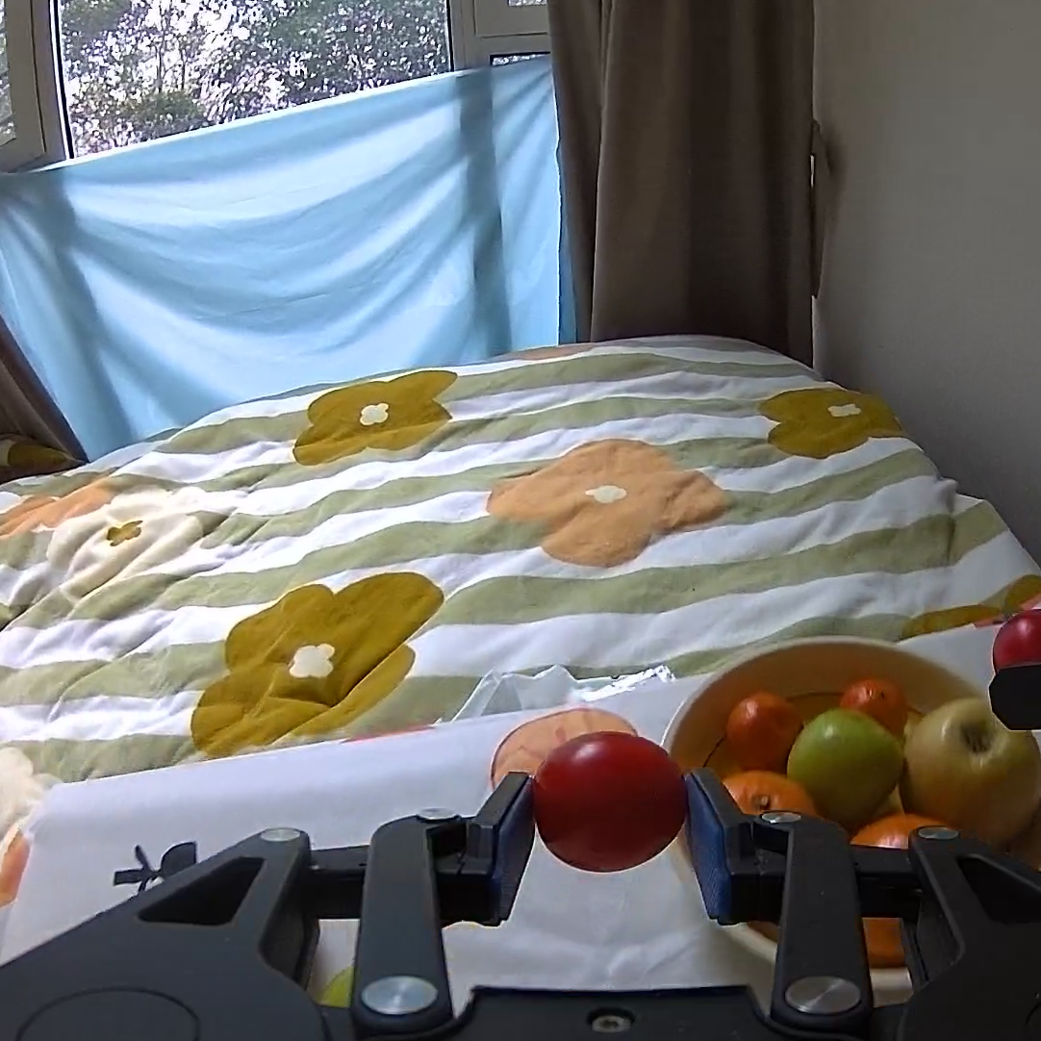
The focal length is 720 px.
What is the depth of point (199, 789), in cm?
35.3
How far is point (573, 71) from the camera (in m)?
1.05
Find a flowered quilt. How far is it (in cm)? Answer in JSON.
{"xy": [311, 565], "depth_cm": 81.2}
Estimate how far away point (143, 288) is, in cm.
115.0
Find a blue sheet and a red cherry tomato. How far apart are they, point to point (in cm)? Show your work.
Blue sheet: pixel (192, 274), depth: about 117.9 cm
Red cherry tomato: pixel (610, 799), depth: about 13.6 cm
Difference in the image plane: about 116.3 cm
Depth difference = 117.9 - 13.6 = 104.3 cm
Distance = sqrt(difference in the image plane^2 + depth difference^2) = sqrt(116.3^2 + 104.3^2) = 156.2 cm
